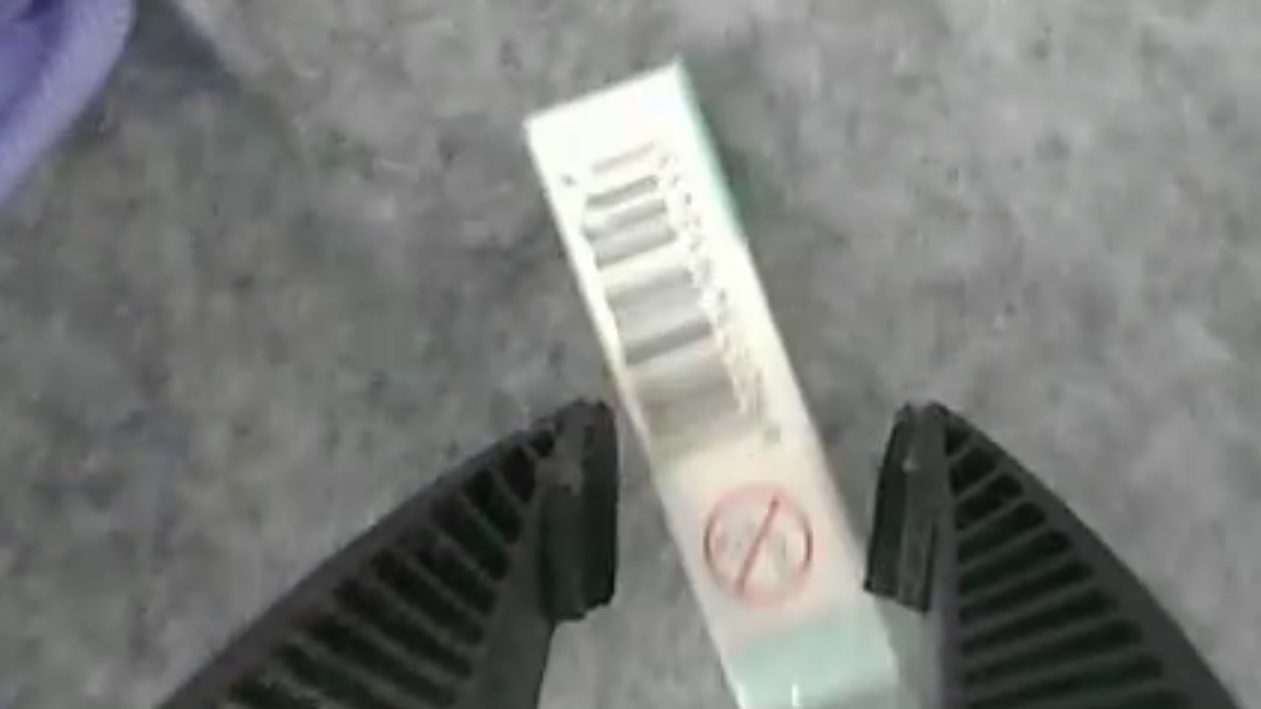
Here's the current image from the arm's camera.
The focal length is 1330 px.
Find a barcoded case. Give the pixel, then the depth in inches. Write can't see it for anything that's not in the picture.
x=692, y=360, 5 in
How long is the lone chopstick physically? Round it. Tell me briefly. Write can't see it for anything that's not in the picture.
can't see it
